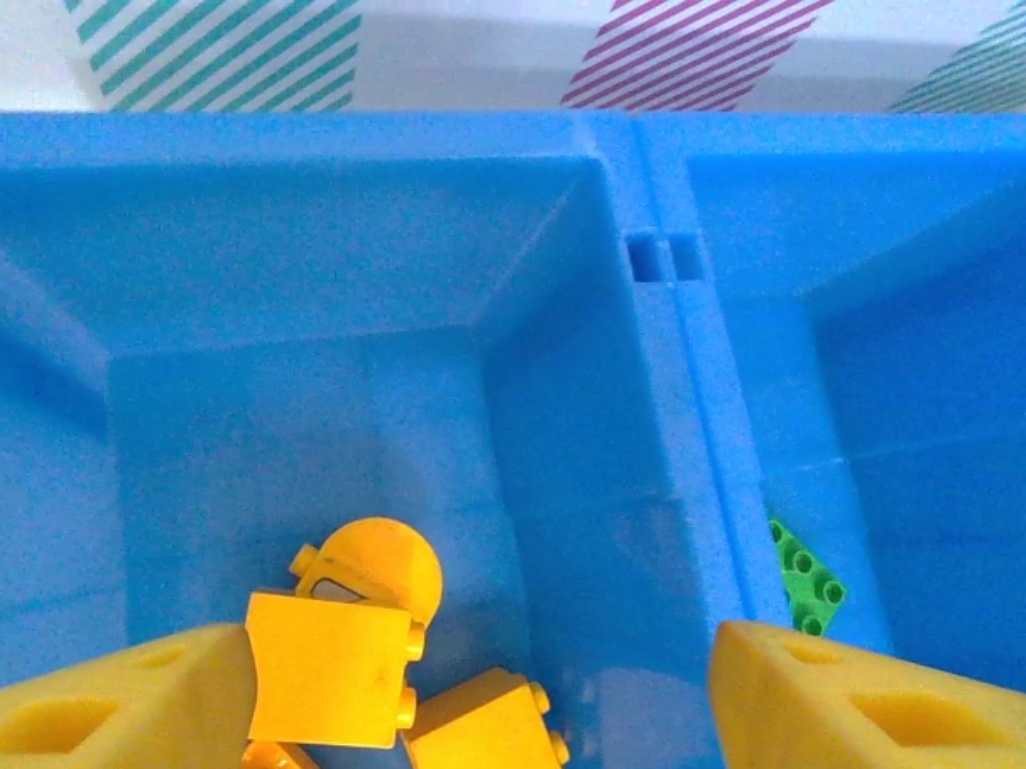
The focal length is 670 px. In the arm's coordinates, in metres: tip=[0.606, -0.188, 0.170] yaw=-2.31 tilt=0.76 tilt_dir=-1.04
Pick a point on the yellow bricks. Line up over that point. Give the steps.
Yellow bricks: pixel (352, 659)
Spot straight below the gripper: (397, 630)
Offset right in the picture ≈ -0.010 m
Offset up in the picture ≈ -0.007 m
Picture right, in the arm's axes = (cos(yaw), sin(yaw)) = (cos(-2.31), sin(-2.31)) = (-0.674, -0.739)
Picture up, in the arm's axes = (-sin(yaw), cos(yaw)) = (0.739, -0.674)
Move = offset right × picture right + offset up × picture up = -0.010 × (-0.674, -0.739) + (-0.007) × (0.739, -0.674) = (0.002, 0.012) m
Target = tip + move = (0.606, -0.188) + (0.002, 0.012) = (0.608, -0.176) m
Distance to move = √(0.002² + 0.012²) = 0.012 m
Lined up before the move (within 0.02 m)? 0.012 < 0.02, so yes
